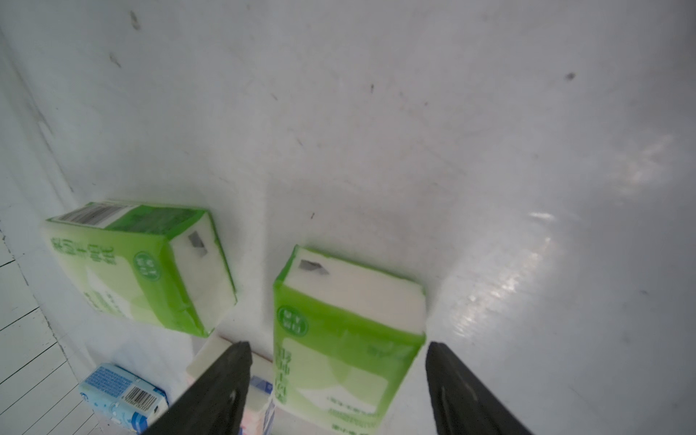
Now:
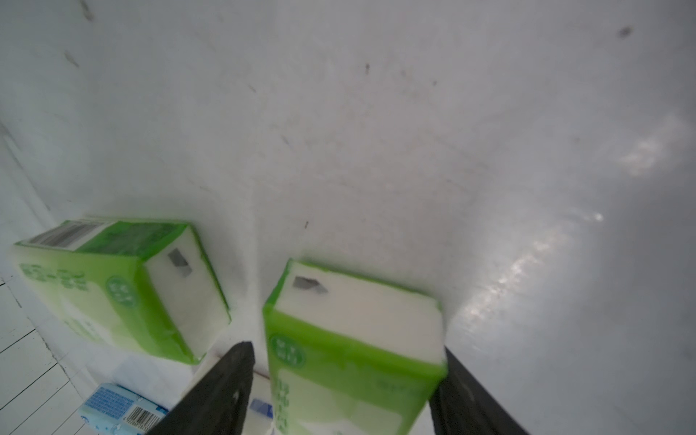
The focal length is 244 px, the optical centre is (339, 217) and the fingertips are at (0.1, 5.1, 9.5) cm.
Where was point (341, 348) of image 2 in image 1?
[338, 319]
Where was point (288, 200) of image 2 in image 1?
[297, 193]
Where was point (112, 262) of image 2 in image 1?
[140, 239]
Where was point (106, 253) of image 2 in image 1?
[133, 231]
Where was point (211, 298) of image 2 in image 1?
[221, 279]
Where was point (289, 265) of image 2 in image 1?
[296, 250]
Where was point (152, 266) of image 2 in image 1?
[175, 245]
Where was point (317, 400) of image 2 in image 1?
[315, 366]
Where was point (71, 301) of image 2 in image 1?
[97, 274]
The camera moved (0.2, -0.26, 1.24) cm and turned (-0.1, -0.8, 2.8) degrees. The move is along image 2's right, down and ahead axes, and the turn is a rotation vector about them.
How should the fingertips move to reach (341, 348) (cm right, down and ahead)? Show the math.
In image 1: (338, 319)
Lens distortion: small
Without the rotation = (338, 319) rotated by (0.1, 0.8, -2.8) degrees = (346, 318)
Disparity in y = 318 − 348 = -30 px
Pixels from centre = 318 − 217 = 101 px
Depth = (focal length × move down − pixels from centre × move ahead) / disparity = (244 × (-0.26) − 101 × 1.24) / (-30) = (-63.44 − 125.24) / (-30) = -188.68 / (-30) = 6.3 cm
Right of the camera ≈ 0.0 cm
Down from the camera ≈ 3.1 cm
From the fingertips = (right, down, depth) − fingertips = (0.0, 3.1, 6.3) − (0.1, 5.1, 9.5) = (-0.1, -2.0, -3.2) cm
Between the fingers? no
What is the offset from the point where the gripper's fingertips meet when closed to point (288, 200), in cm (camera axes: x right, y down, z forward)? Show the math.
In image 1: (297, 193)
Lens distortion: small, but non-square pixels can throw off triangulation
Estimated depth ≈ 8.0 cm
Right of the camera = (x − centre x) × depth / focal length = (288 − 339) × 8.0 / 244 = -1.7 cm
Down from the camera = (y − centre y) × depth / focal length = (200 − 217) × 8.0 / 244 = -0.6 cm
From the fingertips = (right, down, depth) − fingertips = (-1.7, -0.6, 8.0) − (0.1, 5.1, 9.5) = (-1.8, -5.7, -1.5) cm
Between the fingers? no
